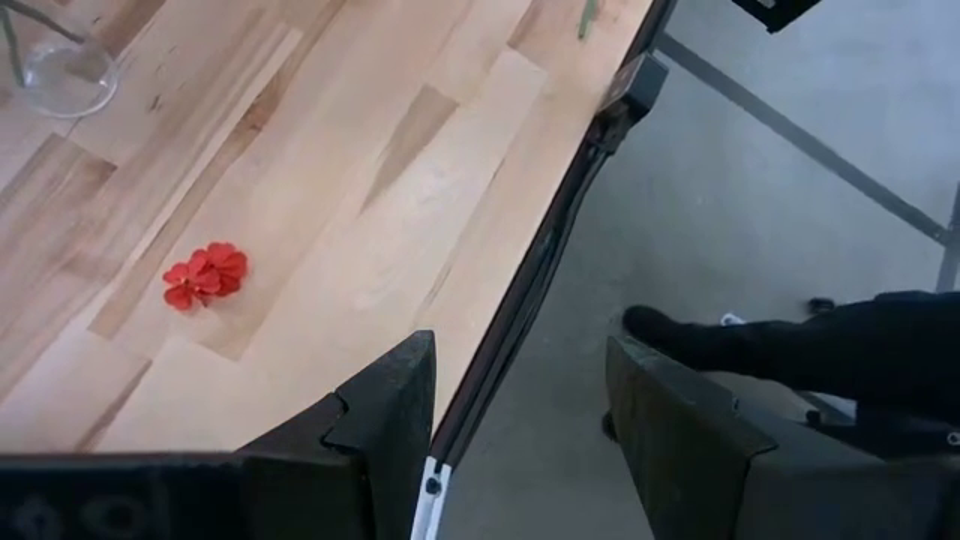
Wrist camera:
If I push the stray red bloom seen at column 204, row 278 from its right side, will it move toward the centre or away from the centre of the photo? Away from the centre
Were the stray red bloom moved across to the gripper's other side, would it appear left of the gripper in the image? No
If I crop the image to keep only what lies right of the gripper, will the vase still be in the crop? No
